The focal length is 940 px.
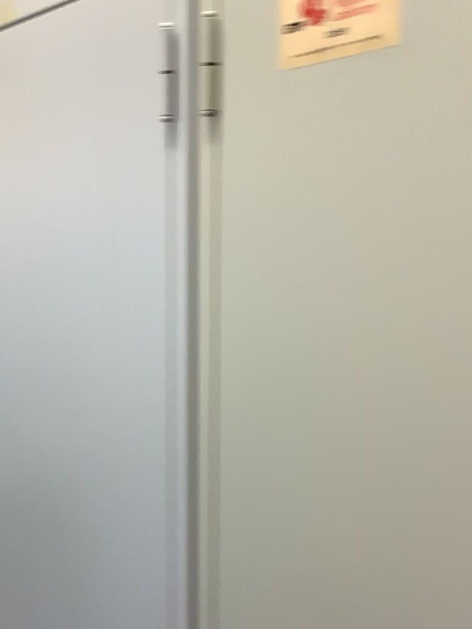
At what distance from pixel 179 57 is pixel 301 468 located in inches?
15.5

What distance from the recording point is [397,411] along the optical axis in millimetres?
730

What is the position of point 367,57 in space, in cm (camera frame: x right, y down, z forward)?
(10, -19, 73)

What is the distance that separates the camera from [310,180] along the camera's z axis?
0.79 meters

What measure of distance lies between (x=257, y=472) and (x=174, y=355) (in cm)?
17

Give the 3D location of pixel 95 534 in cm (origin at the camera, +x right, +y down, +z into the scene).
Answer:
(-16, 26, 107)

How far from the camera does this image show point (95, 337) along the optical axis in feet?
3.46

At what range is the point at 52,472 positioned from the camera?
1.16m

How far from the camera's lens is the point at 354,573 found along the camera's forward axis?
75cm

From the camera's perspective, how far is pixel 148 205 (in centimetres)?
99

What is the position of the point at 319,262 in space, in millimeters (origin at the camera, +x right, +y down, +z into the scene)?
(69, -42, 785)

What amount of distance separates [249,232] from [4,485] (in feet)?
2.05

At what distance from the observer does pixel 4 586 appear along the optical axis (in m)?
1.29

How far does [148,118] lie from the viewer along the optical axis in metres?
0.98

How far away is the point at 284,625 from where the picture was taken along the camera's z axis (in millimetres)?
836

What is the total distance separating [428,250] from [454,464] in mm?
157
